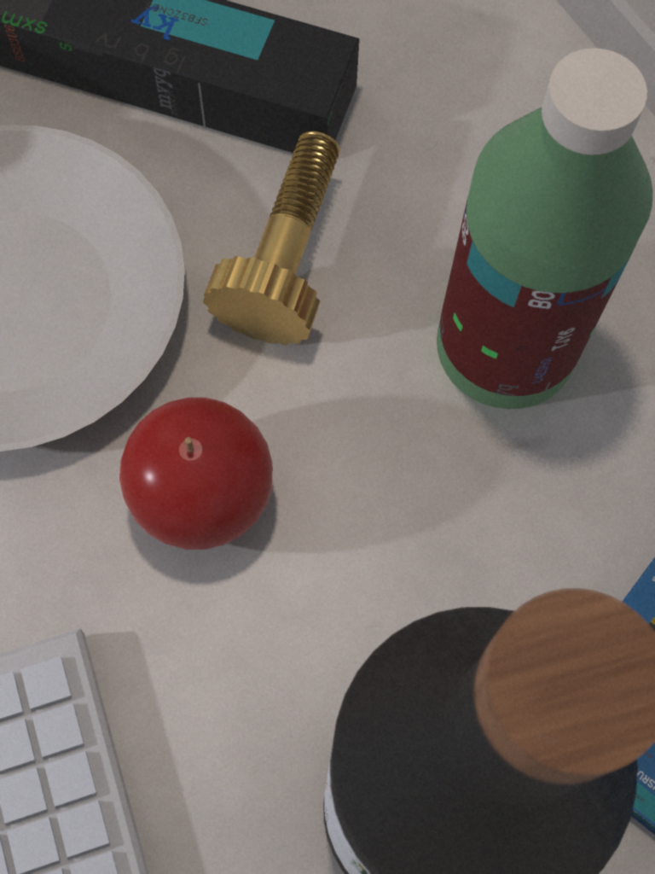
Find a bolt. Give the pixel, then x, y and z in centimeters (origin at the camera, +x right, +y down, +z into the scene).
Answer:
(269,277), at (-2.4, -6.5, 51.0)

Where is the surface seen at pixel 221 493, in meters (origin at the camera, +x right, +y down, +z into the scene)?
(-0.040, 0.022, 0.474)

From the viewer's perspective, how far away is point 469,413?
54.2cm

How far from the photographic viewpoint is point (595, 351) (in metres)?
0.553

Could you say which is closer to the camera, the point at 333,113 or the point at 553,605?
the point at 553,605

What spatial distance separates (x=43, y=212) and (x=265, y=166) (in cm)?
10.5

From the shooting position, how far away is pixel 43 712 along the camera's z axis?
0.480 m

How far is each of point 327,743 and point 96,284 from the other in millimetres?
225

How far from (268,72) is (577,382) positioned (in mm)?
196

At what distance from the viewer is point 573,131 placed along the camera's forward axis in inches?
14.95

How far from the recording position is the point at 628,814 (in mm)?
301

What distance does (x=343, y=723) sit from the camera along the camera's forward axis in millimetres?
307

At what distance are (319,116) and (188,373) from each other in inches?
5.04

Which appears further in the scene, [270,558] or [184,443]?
[270,558]

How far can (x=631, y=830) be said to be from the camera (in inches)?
18.98

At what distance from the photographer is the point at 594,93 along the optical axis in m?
0.380

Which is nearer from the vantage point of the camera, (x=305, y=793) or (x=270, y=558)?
(x=305, y=793)

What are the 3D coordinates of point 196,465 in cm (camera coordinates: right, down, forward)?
(-5.0, 1.1, 47.2)
